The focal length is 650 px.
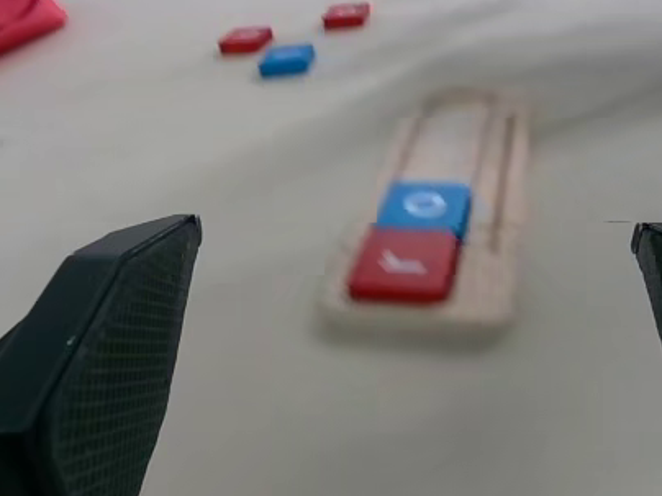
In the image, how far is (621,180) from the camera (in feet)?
0.767

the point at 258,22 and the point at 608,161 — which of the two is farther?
the point at 258,22

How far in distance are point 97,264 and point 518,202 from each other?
17.4 centimetres

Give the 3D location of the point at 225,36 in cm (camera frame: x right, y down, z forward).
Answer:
(-7.8, -15.6, 46.8)

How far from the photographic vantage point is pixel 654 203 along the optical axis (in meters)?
0.219

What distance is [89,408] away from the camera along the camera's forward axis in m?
0.067

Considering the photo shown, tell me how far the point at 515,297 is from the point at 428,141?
10.0cm

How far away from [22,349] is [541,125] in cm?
25.2

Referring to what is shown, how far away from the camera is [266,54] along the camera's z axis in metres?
0.388

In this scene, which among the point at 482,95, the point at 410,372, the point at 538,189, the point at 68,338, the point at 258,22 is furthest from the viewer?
the point at 258,22

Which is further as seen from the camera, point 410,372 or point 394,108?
point 394,108

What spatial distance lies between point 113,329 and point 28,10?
55.9cm

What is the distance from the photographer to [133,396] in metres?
0.077

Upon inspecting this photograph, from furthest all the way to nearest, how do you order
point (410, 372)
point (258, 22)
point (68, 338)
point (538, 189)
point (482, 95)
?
point (258, 22) → point (482, 95) → point (538, 189) → point (410, 372) → point (68, 338)

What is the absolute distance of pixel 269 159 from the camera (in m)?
0.293

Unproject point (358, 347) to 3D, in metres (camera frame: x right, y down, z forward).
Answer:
(0.008, 0.029, 0.191)

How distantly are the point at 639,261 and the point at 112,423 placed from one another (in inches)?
3.19

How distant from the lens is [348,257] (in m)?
0.217

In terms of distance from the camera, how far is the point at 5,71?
1.614 ft

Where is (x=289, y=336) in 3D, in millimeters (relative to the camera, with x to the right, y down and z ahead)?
(-12, 27, 200)

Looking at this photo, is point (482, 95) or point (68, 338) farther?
point (482, 95)

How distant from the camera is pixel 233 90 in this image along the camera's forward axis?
37.6cm
